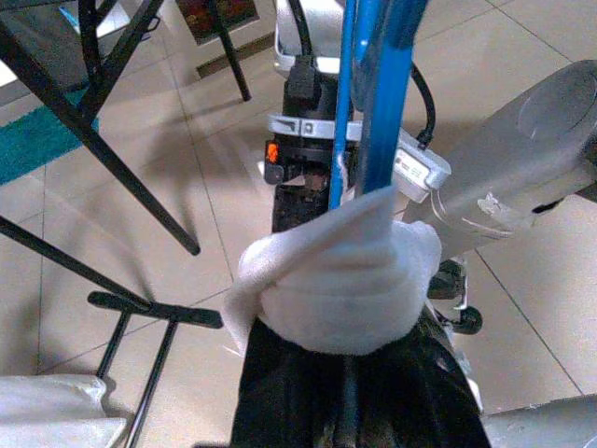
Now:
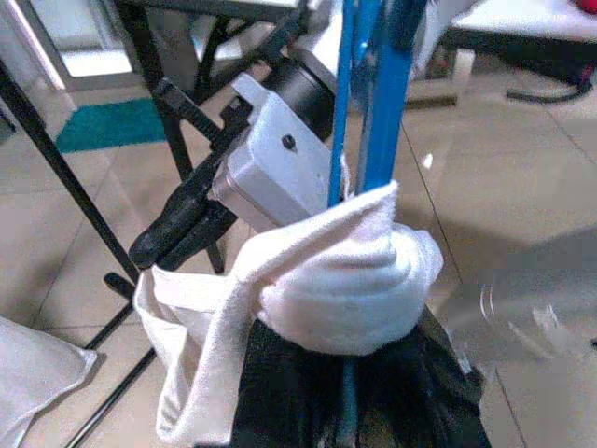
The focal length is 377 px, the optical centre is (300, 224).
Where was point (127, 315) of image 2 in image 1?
[125, 325]
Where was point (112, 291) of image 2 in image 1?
[101, 309]
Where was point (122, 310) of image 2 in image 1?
[118, 322]
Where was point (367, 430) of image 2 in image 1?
on the gripper
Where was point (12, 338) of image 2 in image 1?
[23, 390]
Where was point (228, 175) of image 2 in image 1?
moved
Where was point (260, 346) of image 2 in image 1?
on the gripper
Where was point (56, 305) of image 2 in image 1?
[53, 342]
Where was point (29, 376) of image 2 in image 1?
[57, 415]
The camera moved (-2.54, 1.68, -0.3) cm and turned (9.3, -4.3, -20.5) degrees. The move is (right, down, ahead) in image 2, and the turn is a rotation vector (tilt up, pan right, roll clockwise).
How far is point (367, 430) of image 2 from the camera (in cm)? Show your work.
In image 1: it moves with the camera, so can't triangulate
Depth: about 6.3 cm
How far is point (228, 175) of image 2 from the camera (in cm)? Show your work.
In image 1: it moved, so can't triangulate
Depth: about 12.7 cm
